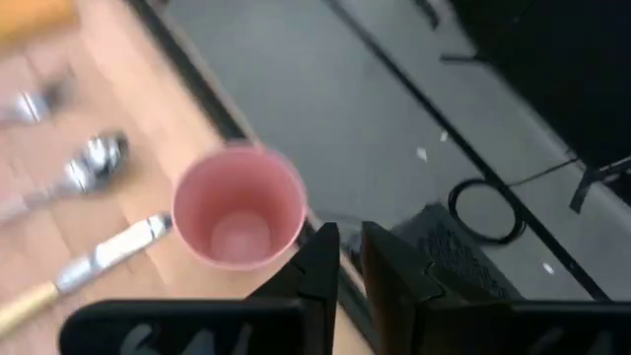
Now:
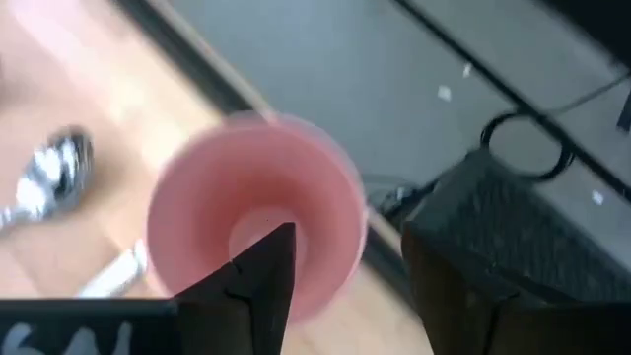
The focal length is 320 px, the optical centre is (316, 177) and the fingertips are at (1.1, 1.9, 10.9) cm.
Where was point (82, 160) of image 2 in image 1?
[123, 155]
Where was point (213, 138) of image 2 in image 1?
[217, 154]
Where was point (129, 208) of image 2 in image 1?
[142, 197]
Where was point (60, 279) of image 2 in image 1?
[85, 241]
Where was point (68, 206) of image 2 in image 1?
[100, 187]
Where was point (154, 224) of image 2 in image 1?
[176, 208]
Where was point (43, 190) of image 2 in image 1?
[89, 172]
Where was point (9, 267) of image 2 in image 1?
[48, 226]
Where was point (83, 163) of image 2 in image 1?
[123, 157]
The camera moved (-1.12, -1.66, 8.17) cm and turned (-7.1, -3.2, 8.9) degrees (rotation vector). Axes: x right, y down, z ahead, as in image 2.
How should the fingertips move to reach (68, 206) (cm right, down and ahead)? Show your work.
In image 1: (100, 187)
Lens distortion: small
With the camera's turn undone = (100, 187) rotated by (7.1, 3.2, -8.9) degrees = (126, 179)
Parallax in x = 126 - 68 = 58 px
Pixels from centre = 126 - 316 = -190 px
Depth = (focal length × move right - pixels from centre × move ahead) / parallax = (320 × (-1.12) - (-190) × 8.17) / 58 = (-358.4 - (-1552.3)) / 58 = 1193.9 / 58 = 20.6 cm
Right of the camera ≈ -16.2 cm
Down from the camera ≈ 1.9 cm
From the fingertips = (right, down, depth) - fingertips = (-16.2, 1.9, 20.6) - (1.1, 1.9, 10.9) = (-17.3, 0.0, 9.7) cm
Is that point where the fingertips would close? no
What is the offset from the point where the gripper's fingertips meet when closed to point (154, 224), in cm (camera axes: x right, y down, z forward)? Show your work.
In image 1: (176, 208)
Lens distortion: small
With the camera's turn undone = (176, 208) rotated by (7.1, 3.2, -8.9) degrees = (201, 187)
Parallax in x = 201 - 154 = 47 px
Pixels from centre = 201 - 316 = -115 px
Depth = (focal length × move right - pixels from centre × move ahead) / parallax = (320 × (-1.12) - (-115) × 8.17) / 47 = (-358.4 - (-939.55)) / 47 = 581.15 / 47 = 12.4 cm
Right of the camera = (x - centre x) × depth / focal length = (154 - 316) × 12.4 / 320 = -6.3 cm
Down from the camera = (y - centre y) × depth / focal length = (224 - 177) × 12.4 / 320 = 1.8 cm
From the fingertips = (right, down, depth) - fingertips = (-6.3, 1.8, 12.4) - (1.1, 1.9, 10.9) = (-7.4, -0.1, 1.5) cm
Is that point where the fingertips would close? no
